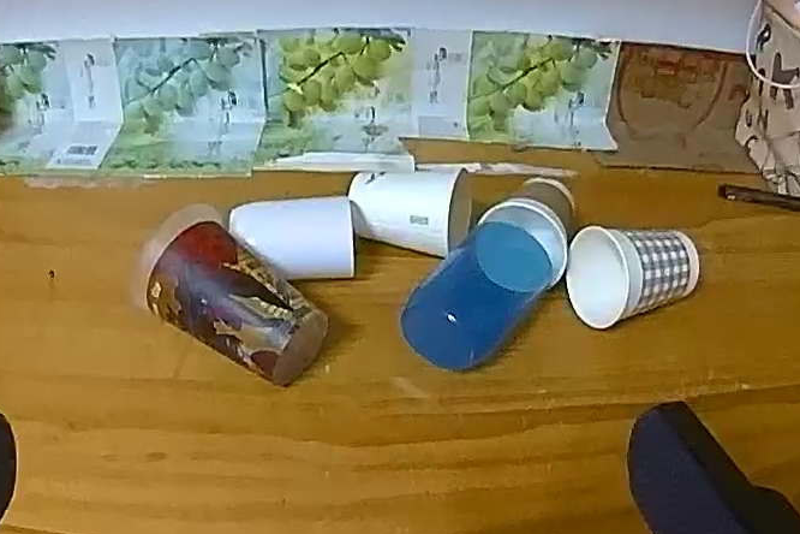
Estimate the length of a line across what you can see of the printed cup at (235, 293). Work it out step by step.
Physical span ~ 6.6 cm
Edges: (194, 338), (265, 262)
Span in pixels = sqrt((265 - 194)**2 + (338 - 262)**2) = 104 px
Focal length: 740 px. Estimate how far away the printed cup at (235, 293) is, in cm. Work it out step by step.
Distance from the camera = focal length * physical span / span in pixels = 740 * 6.6 / 104 = 47.0 cm
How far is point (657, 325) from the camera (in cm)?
50.3
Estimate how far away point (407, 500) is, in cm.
39.3
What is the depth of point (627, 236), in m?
0.487
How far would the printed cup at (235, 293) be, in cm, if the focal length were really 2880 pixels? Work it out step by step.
Distance from the camera = focal length * physical span / span in pixels = 2880 * 6.6 / 104 = 182.8 cm
